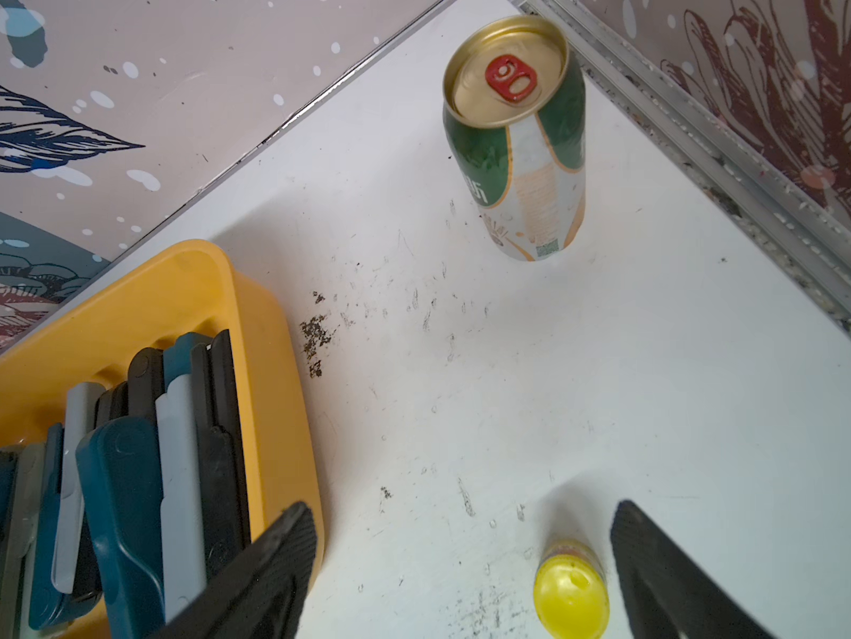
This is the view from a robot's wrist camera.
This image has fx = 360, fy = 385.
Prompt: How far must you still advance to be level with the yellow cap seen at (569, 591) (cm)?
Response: Around 3.1 cm forward.

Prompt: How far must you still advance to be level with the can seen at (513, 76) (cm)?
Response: Around 11.2 cm forward.

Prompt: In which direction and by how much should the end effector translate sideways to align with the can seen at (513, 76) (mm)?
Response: I'd say 19 mm to the right.

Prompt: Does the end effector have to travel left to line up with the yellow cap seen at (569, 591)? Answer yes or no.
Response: No.

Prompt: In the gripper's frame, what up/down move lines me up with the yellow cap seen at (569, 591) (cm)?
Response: Go 8.8 cm down.

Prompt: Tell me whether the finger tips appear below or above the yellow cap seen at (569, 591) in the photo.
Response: The finger tips appear above the yellow cap seen at (569, 591) in the photo.

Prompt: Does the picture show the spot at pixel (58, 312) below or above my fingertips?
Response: In the picture, the spot at pixel (58, 312) is above the fingertips.

